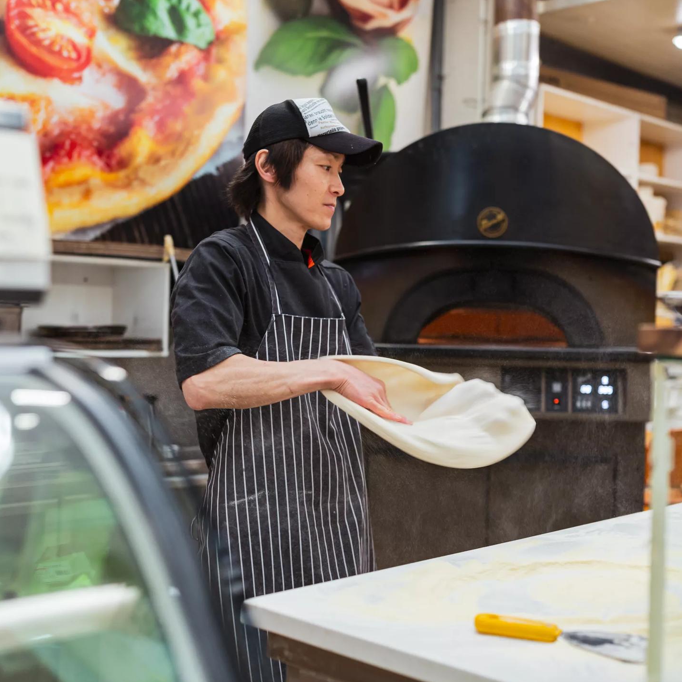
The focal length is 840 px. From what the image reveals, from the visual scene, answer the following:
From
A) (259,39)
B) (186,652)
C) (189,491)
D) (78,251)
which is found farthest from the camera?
(259,39)

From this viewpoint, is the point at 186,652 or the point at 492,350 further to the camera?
the point at 492,350

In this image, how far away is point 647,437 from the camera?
110 inches

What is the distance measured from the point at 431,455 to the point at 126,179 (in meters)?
2.22

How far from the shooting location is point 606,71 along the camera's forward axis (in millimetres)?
5125

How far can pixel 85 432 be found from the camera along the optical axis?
2.12 feet

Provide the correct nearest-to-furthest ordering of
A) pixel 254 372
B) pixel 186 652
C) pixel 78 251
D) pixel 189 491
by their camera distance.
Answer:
pixel 186 652 < pixel 189 491 < pixel 254 372 < pixel 78 251

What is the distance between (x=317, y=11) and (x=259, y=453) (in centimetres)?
286

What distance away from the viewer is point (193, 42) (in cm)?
331

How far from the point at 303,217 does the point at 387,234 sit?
1.39m

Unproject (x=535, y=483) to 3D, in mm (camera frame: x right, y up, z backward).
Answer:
(577, -421, -2499)

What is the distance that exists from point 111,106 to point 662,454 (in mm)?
2817

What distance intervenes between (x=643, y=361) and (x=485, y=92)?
2115 millimetres

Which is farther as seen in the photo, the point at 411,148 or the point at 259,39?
the point at 259,39

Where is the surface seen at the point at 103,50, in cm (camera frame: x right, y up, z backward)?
(-86, 105, -307)

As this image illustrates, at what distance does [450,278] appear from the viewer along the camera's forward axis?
111 inches

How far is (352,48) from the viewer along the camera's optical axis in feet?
12.7

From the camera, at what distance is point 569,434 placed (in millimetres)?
2532

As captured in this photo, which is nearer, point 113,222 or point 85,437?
point 85,437

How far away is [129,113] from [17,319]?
3.51 feet

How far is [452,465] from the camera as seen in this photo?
1.40m

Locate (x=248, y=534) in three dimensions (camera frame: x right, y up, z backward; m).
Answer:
(-0.15, -0.32, -1.41)

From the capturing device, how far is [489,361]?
2.47m
